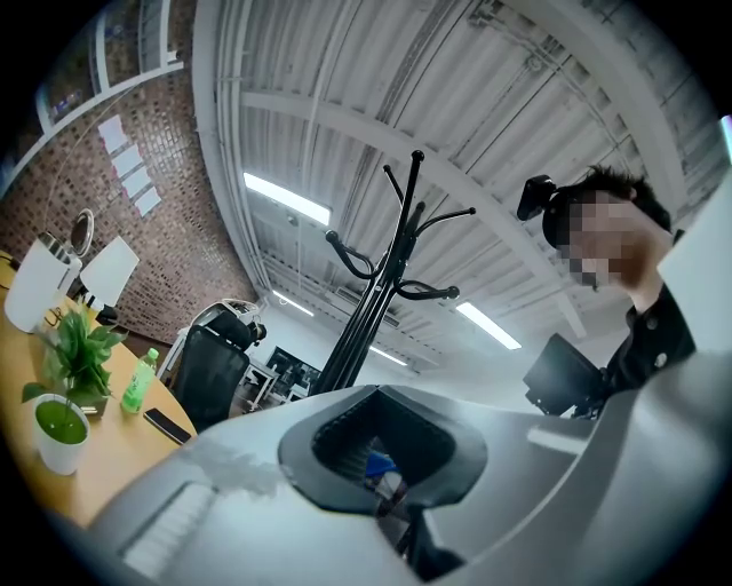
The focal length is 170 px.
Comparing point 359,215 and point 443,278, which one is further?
point 443,278

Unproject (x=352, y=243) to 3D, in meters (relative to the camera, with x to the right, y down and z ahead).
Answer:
(-0.318, -0.863, 2.553)

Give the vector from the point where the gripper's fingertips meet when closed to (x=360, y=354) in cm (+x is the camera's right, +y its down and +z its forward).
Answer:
(-2.8, 3.2, 15.0)

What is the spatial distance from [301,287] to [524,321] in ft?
14.884

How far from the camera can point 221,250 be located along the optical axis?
2631 millimetres

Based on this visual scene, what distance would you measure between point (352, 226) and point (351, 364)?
2.337 metres

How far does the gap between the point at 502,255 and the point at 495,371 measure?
7.977ft

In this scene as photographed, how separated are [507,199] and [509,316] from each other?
195.5 centimetres

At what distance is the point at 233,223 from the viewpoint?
8.114ft

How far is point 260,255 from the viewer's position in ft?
10.492

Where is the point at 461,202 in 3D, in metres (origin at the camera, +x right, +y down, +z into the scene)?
(0.744, -0.828, 1.253)

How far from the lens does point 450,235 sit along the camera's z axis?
1.830 metres

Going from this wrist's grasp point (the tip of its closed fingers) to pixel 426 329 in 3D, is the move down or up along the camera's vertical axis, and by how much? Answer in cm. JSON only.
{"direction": "down", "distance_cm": 61.7}

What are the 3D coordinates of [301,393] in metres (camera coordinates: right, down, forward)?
(-1.376, 1.786, 2.903)

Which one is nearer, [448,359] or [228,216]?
[228,216]

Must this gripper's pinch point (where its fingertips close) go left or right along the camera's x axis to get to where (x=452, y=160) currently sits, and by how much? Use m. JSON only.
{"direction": "right", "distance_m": 0.694}

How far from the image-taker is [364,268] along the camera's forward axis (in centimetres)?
263.8

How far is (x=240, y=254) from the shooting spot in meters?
3.131

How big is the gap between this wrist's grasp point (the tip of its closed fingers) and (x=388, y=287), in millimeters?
212

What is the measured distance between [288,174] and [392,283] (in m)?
2.559

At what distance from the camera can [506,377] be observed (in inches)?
101.78

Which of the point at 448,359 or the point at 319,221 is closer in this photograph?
the point at 319,221

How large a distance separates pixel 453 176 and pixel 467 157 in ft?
0.980

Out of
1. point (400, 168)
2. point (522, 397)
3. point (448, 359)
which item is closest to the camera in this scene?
point (400, 168)

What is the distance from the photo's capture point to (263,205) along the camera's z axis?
238.9 centimetres

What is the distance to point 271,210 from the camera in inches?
95.13

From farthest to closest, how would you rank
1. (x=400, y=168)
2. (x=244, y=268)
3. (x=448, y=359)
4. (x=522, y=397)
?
1. (x=448, y=359)
2. (x=244, y=268)
3. (x=522, y=397)
4. (x=400, y=168)
